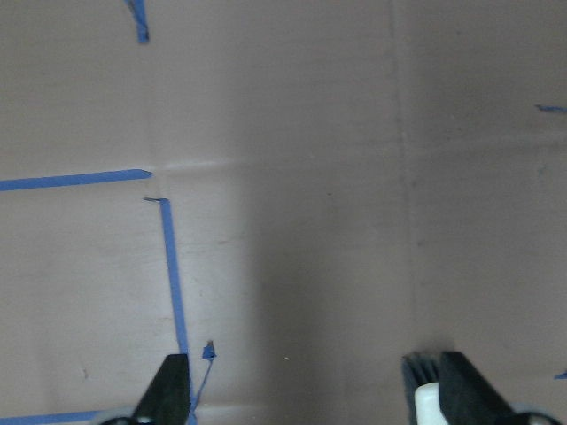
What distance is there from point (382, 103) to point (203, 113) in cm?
17.4

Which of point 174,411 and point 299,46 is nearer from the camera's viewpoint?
point 174,411

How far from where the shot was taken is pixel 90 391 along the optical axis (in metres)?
0.418

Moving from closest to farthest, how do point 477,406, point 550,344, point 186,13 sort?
point 477,406 < point 186,13 < point 550,344

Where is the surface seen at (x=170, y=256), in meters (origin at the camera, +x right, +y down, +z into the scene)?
(-0.115, 0.042, 0.408)

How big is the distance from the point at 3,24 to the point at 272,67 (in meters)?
0.260

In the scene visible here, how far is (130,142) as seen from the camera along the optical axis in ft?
1.313

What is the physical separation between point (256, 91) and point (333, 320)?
0.239 meters

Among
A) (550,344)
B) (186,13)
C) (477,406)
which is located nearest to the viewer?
(477,406)

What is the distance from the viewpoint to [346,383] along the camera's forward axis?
1.374ft

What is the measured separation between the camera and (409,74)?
397 mm

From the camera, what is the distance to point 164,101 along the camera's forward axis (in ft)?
1.304

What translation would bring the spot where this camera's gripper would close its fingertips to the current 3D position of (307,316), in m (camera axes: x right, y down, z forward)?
(0.010, 0.046, 0.253)

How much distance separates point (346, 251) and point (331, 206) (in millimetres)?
47

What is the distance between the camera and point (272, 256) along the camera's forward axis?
0.409 meters

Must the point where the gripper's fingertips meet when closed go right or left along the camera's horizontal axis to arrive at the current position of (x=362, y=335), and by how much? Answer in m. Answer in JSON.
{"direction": "right", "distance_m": 0.065}

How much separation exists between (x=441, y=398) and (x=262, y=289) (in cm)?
27.8

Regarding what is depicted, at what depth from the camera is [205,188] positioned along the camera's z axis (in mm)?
404

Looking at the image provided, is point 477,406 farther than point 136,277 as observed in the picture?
No

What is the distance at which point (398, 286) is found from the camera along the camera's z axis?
0.412m

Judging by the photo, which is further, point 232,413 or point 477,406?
point 232,413

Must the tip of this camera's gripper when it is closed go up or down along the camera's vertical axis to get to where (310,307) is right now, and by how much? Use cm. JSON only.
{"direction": "down", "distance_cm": 3.7}

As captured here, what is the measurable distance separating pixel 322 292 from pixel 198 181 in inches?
6.50

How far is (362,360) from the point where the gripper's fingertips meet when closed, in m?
0.281

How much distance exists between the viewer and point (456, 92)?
15.69 inches

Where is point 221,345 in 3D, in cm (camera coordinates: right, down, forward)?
(-6.4, 13.3, 41.5)

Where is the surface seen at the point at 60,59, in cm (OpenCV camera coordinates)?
(-21.6, -14.9, 39.4)
